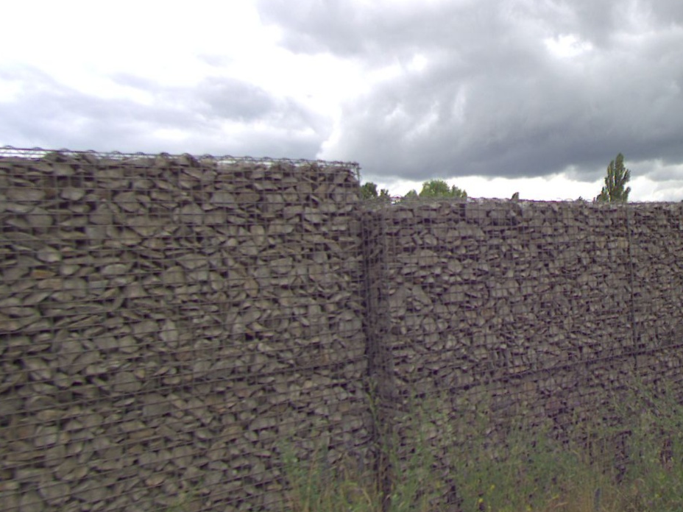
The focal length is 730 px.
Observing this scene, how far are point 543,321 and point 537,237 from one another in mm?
495

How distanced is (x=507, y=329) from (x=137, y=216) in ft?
6.87

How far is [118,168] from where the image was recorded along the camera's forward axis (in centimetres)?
338

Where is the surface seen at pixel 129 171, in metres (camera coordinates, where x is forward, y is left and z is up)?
(3.40, 0.89, 0.35)

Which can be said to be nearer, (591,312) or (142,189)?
(142,189)

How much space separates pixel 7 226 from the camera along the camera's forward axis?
3.16 m

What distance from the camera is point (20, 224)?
10.4 ft

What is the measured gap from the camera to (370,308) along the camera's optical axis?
400 cm

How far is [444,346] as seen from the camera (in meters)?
3.97

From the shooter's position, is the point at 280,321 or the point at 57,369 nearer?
the point at 57,369

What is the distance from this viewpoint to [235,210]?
12.0ft

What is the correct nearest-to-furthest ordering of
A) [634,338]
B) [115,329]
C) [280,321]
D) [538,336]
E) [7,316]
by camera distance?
[7,316]
[115,329]
[280,321]
[538,336]
[634,338]

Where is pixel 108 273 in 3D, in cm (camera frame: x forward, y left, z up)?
(334, 96, -7)

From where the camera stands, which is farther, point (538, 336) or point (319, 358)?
point (538, 336)

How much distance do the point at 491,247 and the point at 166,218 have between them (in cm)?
177

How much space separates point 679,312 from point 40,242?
13.5ft

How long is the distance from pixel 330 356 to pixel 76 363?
3.88 feet

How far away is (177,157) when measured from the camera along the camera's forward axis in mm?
3522

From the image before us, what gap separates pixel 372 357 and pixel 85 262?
4.83 feet

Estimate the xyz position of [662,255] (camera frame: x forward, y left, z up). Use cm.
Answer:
(497, -230, 0)

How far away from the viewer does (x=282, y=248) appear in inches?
148

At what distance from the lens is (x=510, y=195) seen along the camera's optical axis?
4.28m

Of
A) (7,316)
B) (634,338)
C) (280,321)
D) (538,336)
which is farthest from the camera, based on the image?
(634,338)
